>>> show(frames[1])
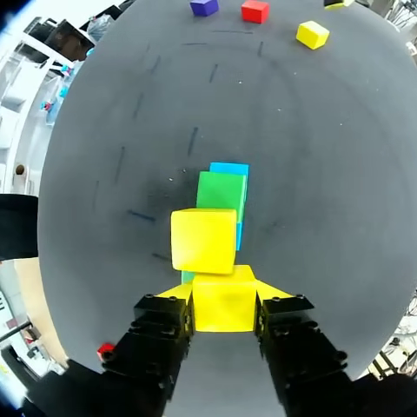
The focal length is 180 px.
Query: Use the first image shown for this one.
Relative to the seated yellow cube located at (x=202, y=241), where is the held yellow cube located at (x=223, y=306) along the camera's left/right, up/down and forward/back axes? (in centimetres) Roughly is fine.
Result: 1 right, 3 down and 0 back
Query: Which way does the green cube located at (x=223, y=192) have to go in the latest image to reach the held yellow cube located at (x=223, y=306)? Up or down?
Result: down
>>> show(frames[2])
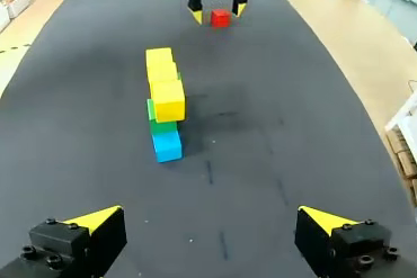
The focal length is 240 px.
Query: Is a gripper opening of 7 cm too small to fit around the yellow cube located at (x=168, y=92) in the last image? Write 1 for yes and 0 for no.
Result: 0
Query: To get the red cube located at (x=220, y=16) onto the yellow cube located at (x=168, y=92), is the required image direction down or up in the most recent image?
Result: down
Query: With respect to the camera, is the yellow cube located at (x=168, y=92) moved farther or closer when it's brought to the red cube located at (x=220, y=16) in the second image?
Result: farther
